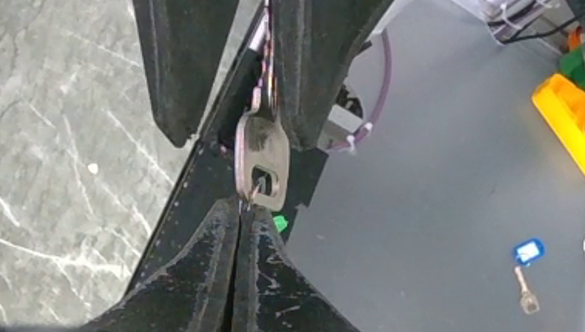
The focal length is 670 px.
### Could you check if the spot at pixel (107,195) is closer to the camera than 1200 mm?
yes

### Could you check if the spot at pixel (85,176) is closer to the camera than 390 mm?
no

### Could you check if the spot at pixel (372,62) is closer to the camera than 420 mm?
no

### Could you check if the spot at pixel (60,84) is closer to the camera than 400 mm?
no

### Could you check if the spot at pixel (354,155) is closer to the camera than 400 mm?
no

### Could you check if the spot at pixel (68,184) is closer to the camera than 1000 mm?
yes

